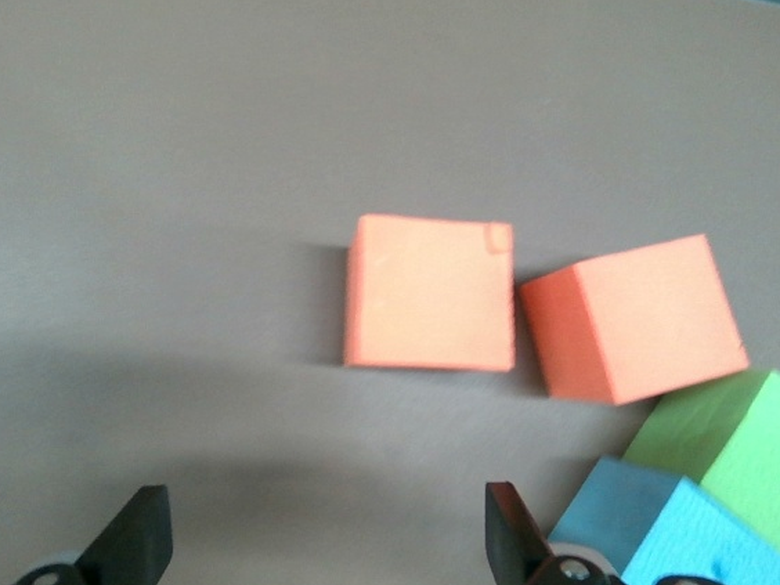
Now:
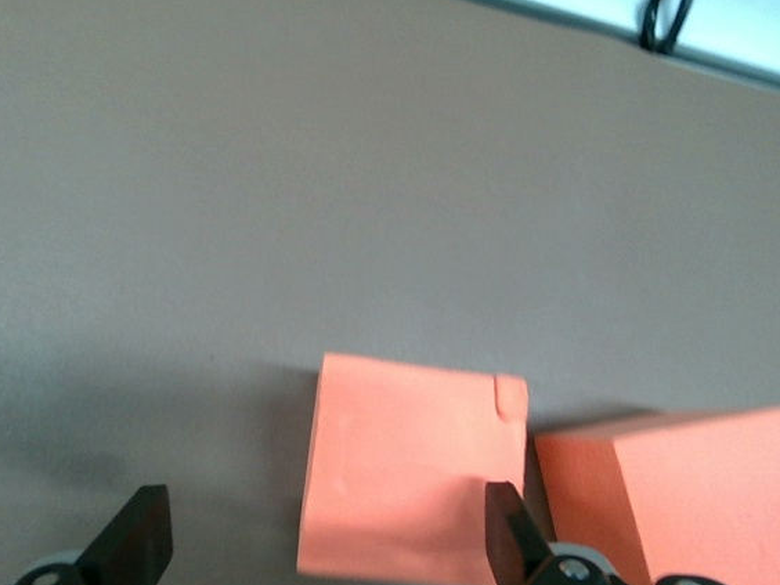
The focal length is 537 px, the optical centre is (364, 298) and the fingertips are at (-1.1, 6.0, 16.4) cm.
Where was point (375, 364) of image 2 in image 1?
[398, 219]
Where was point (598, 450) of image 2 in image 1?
[566, 277]
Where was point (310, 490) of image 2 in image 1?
[358, 309]
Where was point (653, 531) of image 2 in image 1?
[609, 328]
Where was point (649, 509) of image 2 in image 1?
[605, 313]
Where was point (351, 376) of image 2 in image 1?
[381, 229]
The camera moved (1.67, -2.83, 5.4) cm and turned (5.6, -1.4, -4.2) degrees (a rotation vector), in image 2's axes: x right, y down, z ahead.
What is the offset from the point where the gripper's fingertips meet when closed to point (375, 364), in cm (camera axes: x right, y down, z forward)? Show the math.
Match in image 1: (398, 219)
Lens distortion: small
Without the rotation = (398, 219) rotated by (-5.6, 1.4, 4.2) degrees = (415, 275)
Disparity in y = 275 - 364 = -89 px
Pixels from centre = 275 - 298 = -23 px
Depth = (focal length * move down - pixels from centre * move ahead) / disparity = (537 * (-2.83) - (-23) * 5.4) / (-89) = (-1519.71 - (-124.2)) / (-89) = -1395.51 / (-89) = 15.7 cm
Right of the camera = (x - centre x) * depth / focal length = (375 - 364) * 15.7 / 537 = 0.3 cm
Down from the camera = (y - centre y) * depth / focal length = (364 - 298) * 15.7 / 537 = 1.9 cm
Offset = (right, down, depth) - fingertips = (0.3, 1.9, 15.7) - (-1.1, 6.0, 16.4) = (1.4, -4.1, -0.7) cm
Would closing now pinch that exact spot? no
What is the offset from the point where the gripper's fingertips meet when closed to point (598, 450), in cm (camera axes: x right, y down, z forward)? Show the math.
Match in image 1: (566, 277)
Lens distortion: small
Without the rotation = (566, 277) rotated by (-5.6, 1.4, 4.2) degrees = (581, 345)
Disparity in y = 345 - 450 = -105 px
Pixels from centre = 345 - 298 = 47 px
Depth = (focal length * move down - pixels from centre * move ahead) / disparity = (537 * (-2.83) - 47 * 5.4) / (-105) = (-1519.71 - 253.8) / (-105) = -1773.51 / (-105) = 16.9 cm
Right of the camera = (x - centre x) * depth / focal length = (598 - 364) * 16.9 / 537 = 7.4 cm
Down from the camera = (y - centre y) * depth / focal length = (450 - 298) * 16.9 / 537 = 4.8 cm
Offset = (right, down, depth) - fingertips = (7.4, 4.8, 16.9) - (-1.1, 6.0, 16.4) = (8.5, -1.2, 0.5) cm
Would closing now pinch that exact spot? no
